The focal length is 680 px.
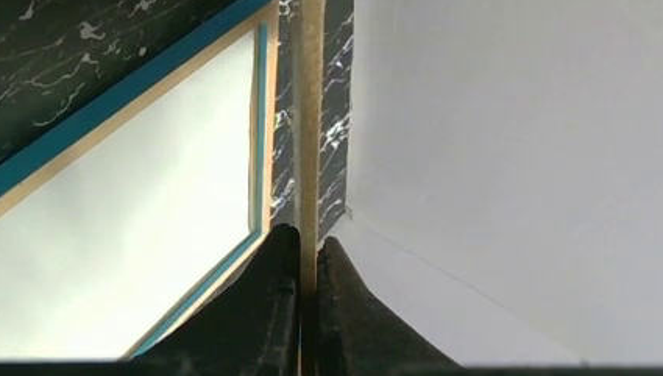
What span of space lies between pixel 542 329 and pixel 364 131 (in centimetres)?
41.3

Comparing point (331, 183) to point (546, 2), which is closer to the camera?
point (546, 2)

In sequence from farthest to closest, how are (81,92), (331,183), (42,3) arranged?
(331,183) → (81,92) → (42,3)

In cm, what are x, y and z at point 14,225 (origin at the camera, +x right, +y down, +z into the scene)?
(-20.5, 2.4, 43.2)

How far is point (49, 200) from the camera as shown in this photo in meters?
0.445

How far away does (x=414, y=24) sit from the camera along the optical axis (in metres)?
0.690

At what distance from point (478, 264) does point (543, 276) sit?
10.9cm

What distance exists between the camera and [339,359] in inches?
3.17

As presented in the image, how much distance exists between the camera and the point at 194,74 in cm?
50.3

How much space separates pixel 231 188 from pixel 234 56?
16.9 centimetres

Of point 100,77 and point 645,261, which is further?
point 645,261

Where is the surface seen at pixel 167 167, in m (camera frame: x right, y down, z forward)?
(-0.134, -0.017, 0.549)

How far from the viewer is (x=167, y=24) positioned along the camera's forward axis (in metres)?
0.454

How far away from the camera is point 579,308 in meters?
0.910

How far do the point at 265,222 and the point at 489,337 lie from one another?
1.456 ft

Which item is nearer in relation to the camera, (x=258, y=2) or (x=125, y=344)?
(x=258, y=2)

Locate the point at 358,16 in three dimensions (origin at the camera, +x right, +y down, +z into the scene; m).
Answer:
(0.029, -0.186, 0.727)

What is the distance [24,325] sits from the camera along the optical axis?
0.502 m

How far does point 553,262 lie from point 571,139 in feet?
0.773

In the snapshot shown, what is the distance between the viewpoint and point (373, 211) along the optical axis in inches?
41.52

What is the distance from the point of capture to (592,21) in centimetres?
56.7

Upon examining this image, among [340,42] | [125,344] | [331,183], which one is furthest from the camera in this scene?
[331,183]

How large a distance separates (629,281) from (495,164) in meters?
0.212
